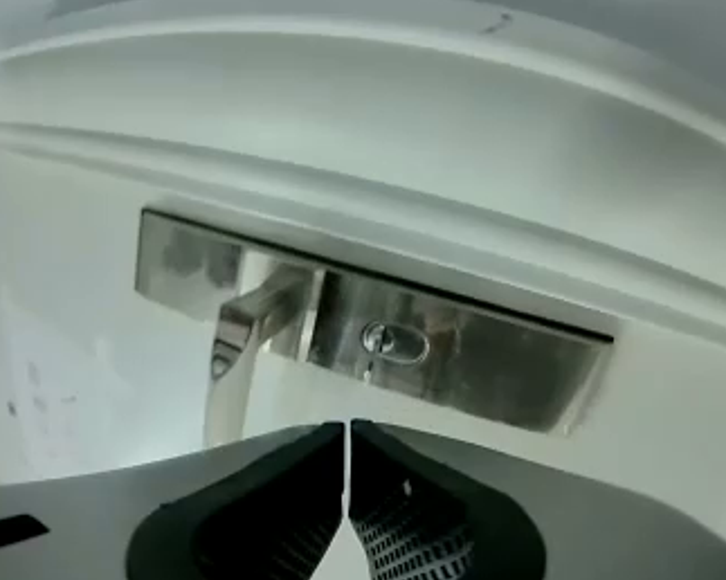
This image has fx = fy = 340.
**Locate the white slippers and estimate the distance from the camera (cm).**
not in frame

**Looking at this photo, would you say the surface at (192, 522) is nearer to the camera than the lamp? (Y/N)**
no lamp in this image

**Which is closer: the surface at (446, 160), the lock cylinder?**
the surface at (446, 160)

